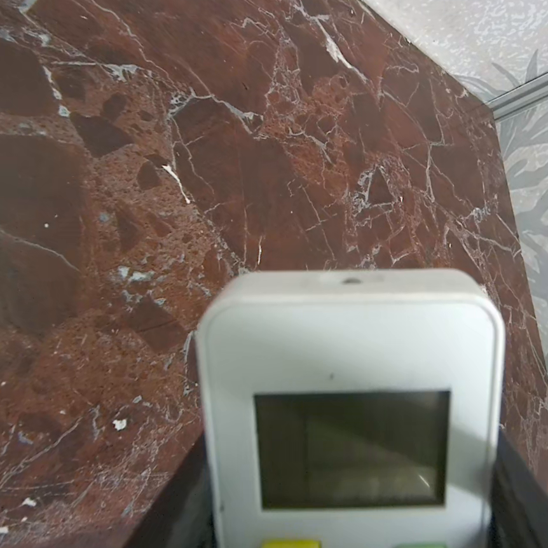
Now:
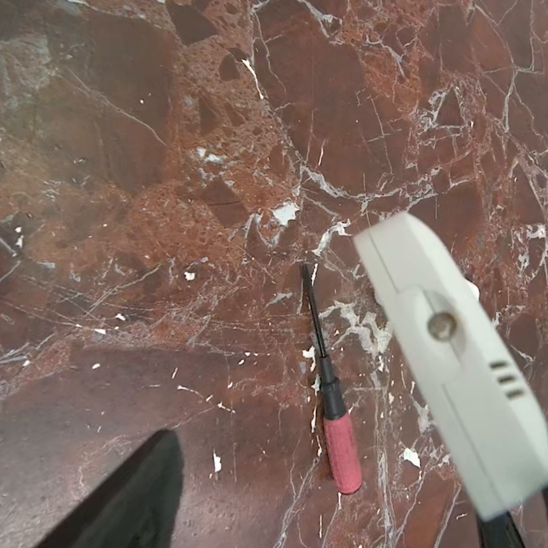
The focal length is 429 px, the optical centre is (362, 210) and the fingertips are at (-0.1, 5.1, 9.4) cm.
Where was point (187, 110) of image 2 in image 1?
[103, 227]
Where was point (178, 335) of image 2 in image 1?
[111, 506]
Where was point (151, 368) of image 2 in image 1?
out of view
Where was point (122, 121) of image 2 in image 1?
[22, 252]
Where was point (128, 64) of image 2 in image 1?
[27, 186]
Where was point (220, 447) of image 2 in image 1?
out of view
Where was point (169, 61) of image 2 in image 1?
[78, 177]
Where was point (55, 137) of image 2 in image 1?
out of view
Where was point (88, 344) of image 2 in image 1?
out of view
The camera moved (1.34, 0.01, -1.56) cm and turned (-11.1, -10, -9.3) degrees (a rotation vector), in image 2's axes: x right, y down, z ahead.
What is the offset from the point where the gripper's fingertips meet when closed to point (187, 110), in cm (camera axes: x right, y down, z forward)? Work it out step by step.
Same point in image 1: (103, 227)
Lens distortion: small
Without the rotation = (103, 227) rotated by (11.1, 10, 9.3) degrees = (199, 112)
Disparity in x = 199 - 187 = 12 px
Pixels from centre = 199 - 362 = -163 px
Depth = (focal length × move right - pixels from centre × move ahead) / disparity = (429 × 1.34 - (-163) × (-1.56)) / 12 = (574.86 - 254.28) / 12 = 320.58 / 12 = 26.7 cm
Right of the camera ≈ -10.9 cm
Down from the camera ≈ -5.9 cm
Offset = (right, down, depth) - fingertips = (-10.9, -5.9, 26.7) - (-0.1, 5.1, 9.4) = (-10.8, -11.0, 17.3) cm
Would the fingertips close on that exact spot? no
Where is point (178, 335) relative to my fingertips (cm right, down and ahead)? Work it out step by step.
Same point in image 1: (111, 506)
Lens distortion: small, but non-square pixels can throw off triangulation
Estimated depth ≈ 26.1 cm
Right of the camera ≈ -11.2 cm
Down from the camera ≈ 7.1 cm
Offset = (right, down, depth) - fingertips = (-11.2, 7.1, 26.1) - (-0.1, 5.1, 9.4) = (-11.1, 2.0, 16.7) cm
Would the fingertips close on that exact spot? no
